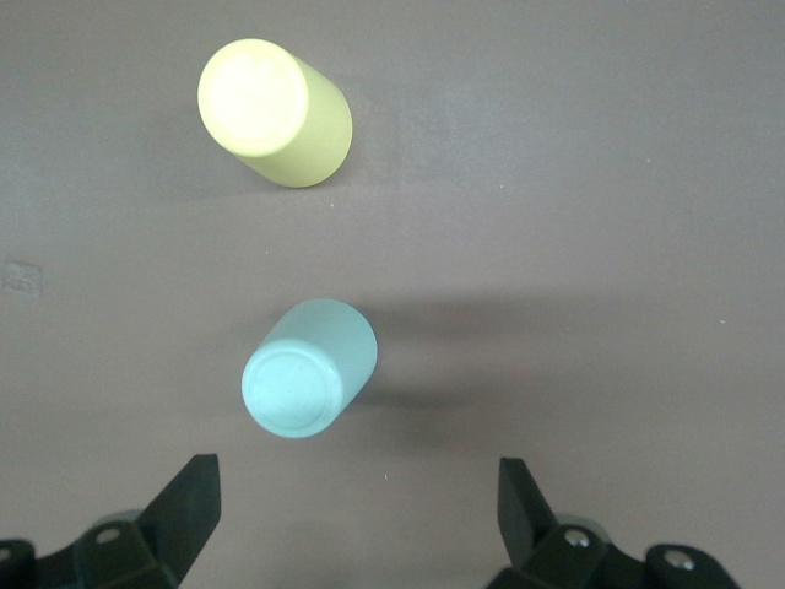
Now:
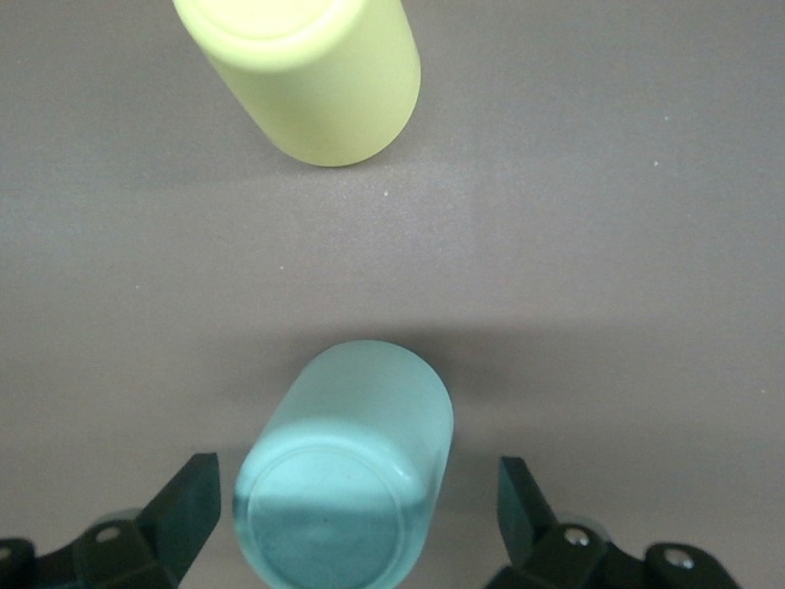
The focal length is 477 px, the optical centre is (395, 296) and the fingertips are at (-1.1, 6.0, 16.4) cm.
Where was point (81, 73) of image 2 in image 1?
[130, 124]
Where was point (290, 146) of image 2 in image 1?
[269, 177]
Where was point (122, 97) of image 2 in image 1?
[158, 140]
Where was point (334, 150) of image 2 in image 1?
[297, 180]
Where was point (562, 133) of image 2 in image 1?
[442, 165]
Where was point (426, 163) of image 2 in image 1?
[357, 185]
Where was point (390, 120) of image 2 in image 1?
[333, 161]
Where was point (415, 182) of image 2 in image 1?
[350, 197]
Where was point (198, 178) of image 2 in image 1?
[209, 194]
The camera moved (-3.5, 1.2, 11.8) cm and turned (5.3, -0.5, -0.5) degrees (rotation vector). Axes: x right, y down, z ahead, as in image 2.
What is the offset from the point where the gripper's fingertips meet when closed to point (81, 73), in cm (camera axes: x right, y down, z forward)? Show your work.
In image 1: (130, 124)
Lens distortion: small
With the camera's turn undone = (130, 124) rotated by (-5.3, 0.5, 0.5) degrees = (144, 171)
Disparity in y = 171 − 73 = 98 px
Pixels from centre = 171 − 296 = -125 px
Depth = (focal length × move down − pixels from centre × move ahead) ÷ disparity = (477 × 1.2 − (-125) × 11.8) ÷ 98 = (572.4 − (-1475)) ÷ 98 = 2047.4 ÷ 98 = 20.9 cm
Right of the camera ≈ -14.0 cm
Down from the camera ≈ -9.9 cm
Offset = (right, down, depth) − fingertips = (-14.0, -9.9, 20.9) − (-1.1, 6.0, 16.4) = (-12.9, -15.9, 4.5) cm
Would the fingertips close on that exact spot? no
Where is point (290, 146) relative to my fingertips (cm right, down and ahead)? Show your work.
In image 1: (269, 177)
Lens distortion: small
With the camera's turn undone = (269, 177) rotated by (-5.3, 0.5, 0.5) degrees = (277, 222)
Disparity in y = 222 − 146 = 76 px
Pixels from centre = 222 − 296 = -74 px
Depth = (focal length × move down − pixels from centre × move ahead) ÷ disparity = (477 × 1.2 − (-74) × 11.8) ÷ 76 = (572.4 − (-873.2)) ÷ 76 = 1445.6 ÷ 76 = 19.0 cm
Right of the camera = (x − centre x) × depth ÷ focal length = (290 − 395) × 19.0 ÷ 477 = -4.2 cm
Down from the camera = (y − centre y) × depth ÷ focal length = (146 − 296) × 19.0 ÷ 477 = -6.0 cm
Offset = (right, down, depth) − fingertips = (-4.2, -6.0, 19.0) − (-1.1, 6.0, 16.4) = (-3.1, -12.0, 2.6) cm
Would the fingertips close on that exact spot? no
